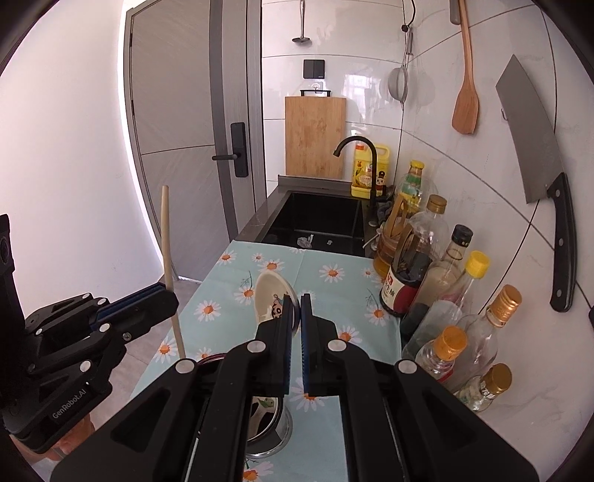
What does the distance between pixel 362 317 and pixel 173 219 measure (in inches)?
53.69

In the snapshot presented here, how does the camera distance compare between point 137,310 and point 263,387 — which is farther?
point 137,310

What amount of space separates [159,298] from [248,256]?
0.499 m

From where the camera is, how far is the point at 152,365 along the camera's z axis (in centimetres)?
33.0

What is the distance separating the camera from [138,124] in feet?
3.257

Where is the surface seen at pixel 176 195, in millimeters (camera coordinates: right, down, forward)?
(-729, -311, 1252)

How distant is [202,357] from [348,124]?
0.938 meters

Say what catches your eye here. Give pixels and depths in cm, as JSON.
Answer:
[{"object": "white ceramic spoon", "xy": [268, 293], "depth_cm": 13.9}]

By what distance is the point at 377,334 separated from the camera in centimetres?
40.4

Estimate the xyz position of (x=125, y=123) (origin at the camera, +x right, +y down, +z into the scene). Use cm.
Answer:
(-106.9, -77.7, 98.0)

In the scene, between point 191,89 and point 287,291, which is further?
point 191,89

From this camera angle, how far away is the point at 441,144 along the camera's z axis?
0.409 meters

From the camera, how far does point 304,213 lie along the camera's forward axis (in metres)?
1.013

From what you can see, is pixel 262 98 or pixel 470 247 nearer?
pixel 470 247

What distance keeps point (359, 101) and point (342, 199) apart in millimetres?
430

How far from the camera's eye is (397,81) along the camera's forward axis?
1.904ft

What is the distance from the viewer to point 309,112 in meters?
0.816

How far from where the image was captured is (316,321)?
0.098 meters
